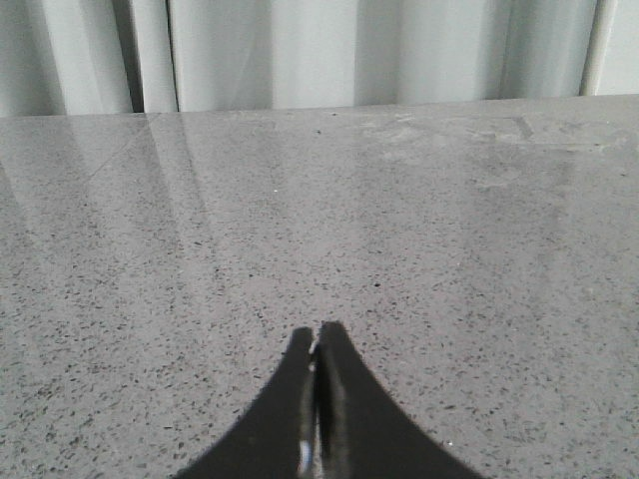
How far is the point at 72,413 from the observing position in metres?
0.204

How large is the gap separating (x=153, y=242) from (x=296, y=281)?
0.111 m

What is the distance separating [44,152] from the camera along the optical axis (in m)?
0.516

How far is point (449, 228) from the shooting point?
336 millimetres

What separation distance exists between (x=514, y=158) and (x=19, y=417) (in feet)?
1.372

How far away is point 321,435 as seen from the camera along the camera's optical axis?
0.317 ft

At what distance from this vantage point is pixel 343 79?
0.632 m

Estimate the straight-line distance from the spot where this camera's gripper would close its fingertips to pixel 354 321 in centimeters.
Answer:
13.5

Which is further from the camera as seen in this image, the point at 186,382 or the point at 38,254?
the point at 38,254

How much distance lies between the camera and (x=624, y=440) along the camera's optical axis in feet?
0.600

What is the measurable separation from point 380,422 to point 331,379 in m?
0.016

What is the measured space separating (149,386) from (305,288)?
0.097 metres

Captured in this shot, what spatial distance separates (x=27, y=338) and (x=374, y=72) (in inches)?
20.22

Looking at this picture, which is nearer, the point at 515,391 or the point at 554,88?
the point at 515,391

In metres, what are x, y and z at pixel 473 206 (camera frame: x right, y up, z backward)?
(0.117, 0.016, -0.367)

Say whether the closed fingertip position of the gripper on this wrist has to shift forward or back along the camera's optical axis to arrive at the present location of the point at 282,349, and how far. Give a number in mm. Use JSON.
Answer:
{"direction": "forward", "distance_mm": 117}

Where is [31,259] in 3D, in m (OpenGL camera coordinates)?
(-0.183, -0.021, -0.319)

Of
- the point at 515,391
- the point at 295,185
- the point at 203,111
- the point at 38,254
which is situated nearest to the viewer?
the point at 515,391

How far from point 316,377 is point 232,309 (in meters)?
0.180

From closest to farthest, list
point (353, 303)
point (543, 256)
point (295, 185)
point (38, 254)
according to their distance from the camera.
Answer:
point (353, 303) < point (543, 256) < point (38, 254) < point (295, 185)

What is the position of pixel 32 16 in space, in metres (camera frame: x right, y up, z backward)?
(-0.354, 0.264, -0.618)

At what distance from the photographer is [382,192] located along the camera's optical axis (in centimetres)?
39.6

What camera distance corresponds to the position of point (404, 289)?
273mm

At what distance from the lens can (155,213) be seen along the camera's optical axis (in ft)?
1.234

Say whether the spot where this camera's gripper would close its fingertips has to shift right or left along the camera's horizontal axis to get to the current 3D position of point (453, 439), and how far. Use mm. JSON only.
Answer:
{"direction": "right", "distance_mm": 49}

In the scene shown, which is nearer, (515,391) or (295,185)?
(515,391)

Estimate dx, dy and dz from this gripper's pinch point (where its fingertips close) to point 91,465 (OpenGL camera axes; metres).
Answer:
(-0.085, -0.055, -0.065)
